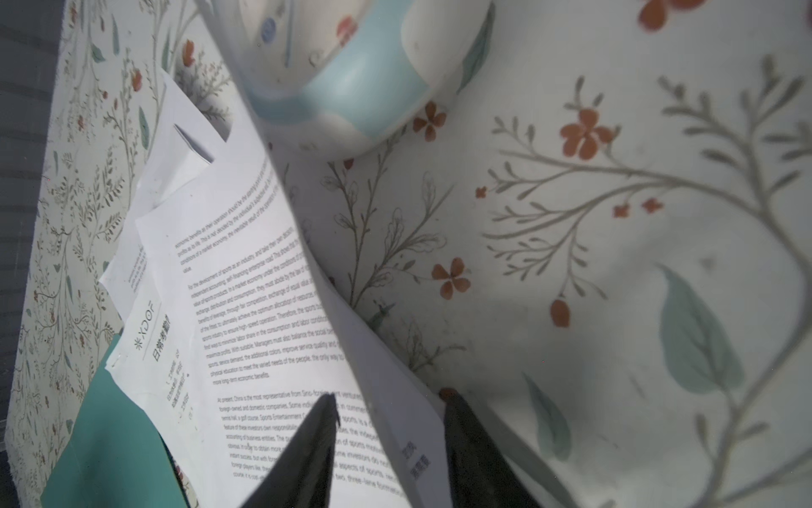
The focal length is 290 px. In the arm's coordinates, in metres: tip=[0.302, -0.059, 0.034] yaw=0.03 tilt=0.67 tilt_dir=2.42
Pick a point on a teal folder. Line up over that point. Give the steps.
Teal folder: pixel (114, 466)
Where the gripper would land: (414, 383)
Offset right in the picture ≈ -0.338 m
Offset up in the picture ≈ -0.165 m
Picture right, in the arm's axes = (cos(yaw), sin(yaw)) = (cos(0.03), sin(0.03)) = (1.000, 0.030)
Picture up, in the arm's axes = (-sin(yaw), cos(yaw)) = (-0.030, 1.000)
Move = offset right × picture right + offset up × picture up = -0.338 × (1.000, 0.030) + (-0.165) × (-0.030, 1.000) = (-0.333, -0.175) m
Goal = tip + move = (0.302, -0.059) + (-0.333, -0.175) = (-0.031, -0.234) m
Length of the move = √((-0.333)² + (-0.175)²) = 0.376 m
Lined up to begin with (within 0.02 m)? 0.376 ≥ 0.02, so no
